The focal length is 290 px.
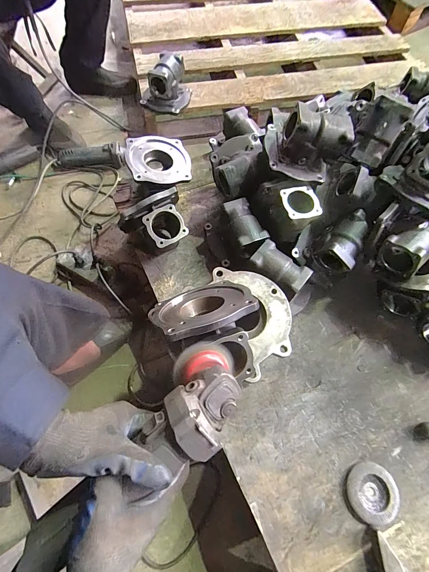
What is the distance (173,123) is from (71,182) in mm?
456

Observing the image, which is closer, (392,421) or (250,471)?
(250,471)

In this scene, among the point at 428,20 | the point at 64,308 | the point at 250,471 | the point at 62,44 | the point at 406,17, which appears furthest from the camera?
the point at 428,20

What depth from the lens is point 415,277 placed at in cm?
62.0

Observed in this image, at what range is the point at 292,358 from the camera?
654 millimetres

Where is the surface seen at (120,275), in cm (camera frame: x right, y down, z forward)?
(-25.6, -2.8, 80.0)

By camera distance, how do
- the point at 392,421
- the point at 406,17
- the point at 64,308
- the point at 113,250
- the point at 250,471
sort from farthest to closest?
the point at 406,17
the point at 113,250
the point at 392,421
the point at 250,471
the point at 64,308

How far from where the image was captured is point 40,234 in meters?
0.92

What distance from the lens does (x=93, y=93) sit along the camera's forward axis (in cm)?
123.7

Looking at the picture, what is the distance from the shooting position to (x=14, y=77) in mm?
862

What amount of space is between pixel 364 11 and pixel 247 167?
133.7 cm

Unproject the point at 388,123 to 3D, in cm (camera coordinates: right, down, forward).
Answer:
(36.9, -34.5, 62.3)

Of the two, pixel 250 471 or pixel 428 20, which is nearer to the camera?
pixel 250 471

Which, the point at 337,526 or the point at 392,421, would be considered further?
the point at 392,421

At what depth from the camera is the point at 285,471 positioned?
0.56 meters

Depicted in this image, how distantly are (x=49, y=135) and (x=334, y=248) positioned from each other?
3.431ft

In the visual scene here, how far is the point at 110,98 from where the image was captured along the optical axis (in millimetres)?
1236

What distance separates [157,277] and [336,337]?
0.45 meters

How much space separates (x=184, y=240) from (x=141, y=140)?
27.5 cm

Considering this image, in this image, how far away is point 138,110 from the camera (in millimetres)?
1157

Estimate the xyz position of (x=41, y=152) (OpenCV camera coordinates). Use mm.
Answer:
(-627, -483, 1064)

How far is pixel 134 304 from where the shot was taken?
0.83m

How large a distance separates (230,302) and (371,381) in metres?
0.41
